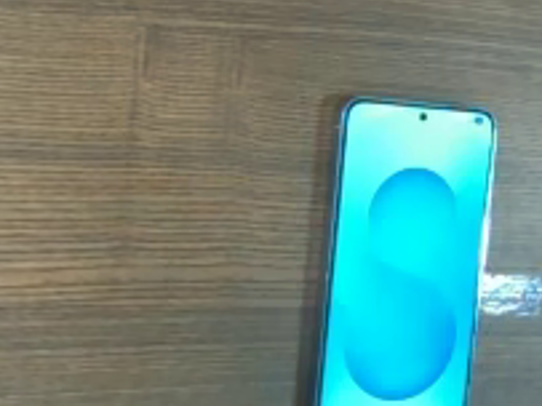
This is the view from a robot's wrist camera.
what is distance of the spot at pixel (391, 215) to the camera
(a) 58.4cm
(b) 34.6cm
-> b
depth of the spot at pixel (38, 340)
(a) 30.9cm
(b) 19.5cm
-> a
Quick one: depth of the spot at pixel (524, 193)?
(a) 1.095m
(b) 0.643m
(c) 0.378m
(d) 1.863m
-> c
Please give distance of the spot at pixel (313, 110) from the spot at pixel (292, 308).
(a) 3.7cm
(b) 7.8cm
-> b
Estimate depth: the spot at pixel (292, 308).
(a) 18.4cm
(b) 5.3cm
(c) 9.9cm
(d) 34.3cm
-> d
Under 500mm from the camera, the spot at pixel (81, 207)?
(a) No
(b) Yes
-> b
